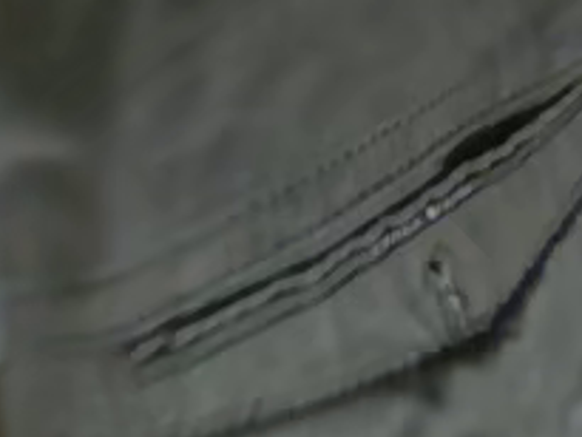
- estimated depth of the surface at <254, 330> (cm): 17.5
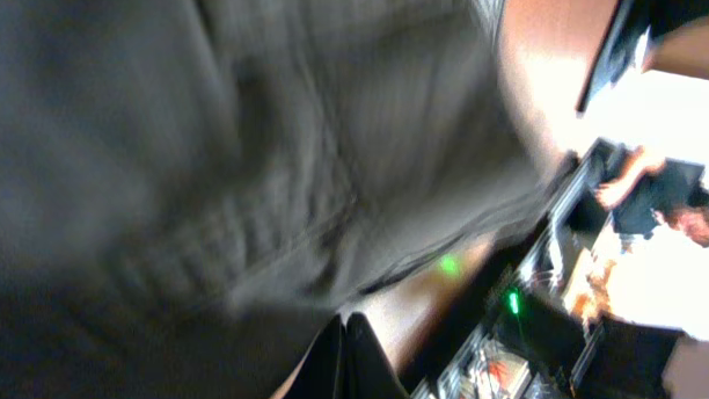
- estimated depth of the surface at <510, 365> (cm): 34.1
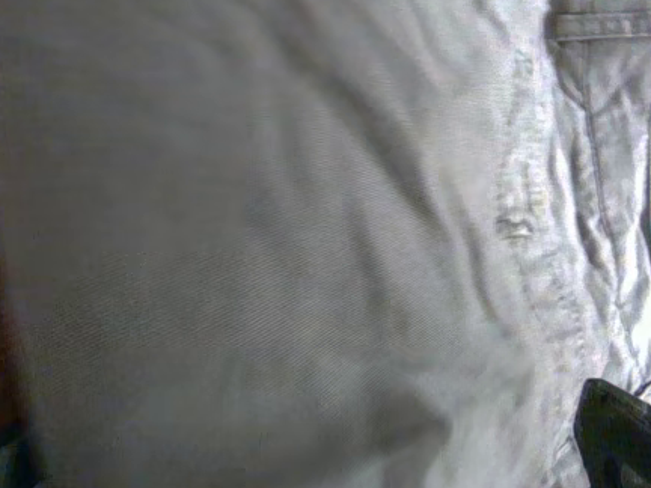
- estimated depth of the surface at <186, 378> (cm): 11.9
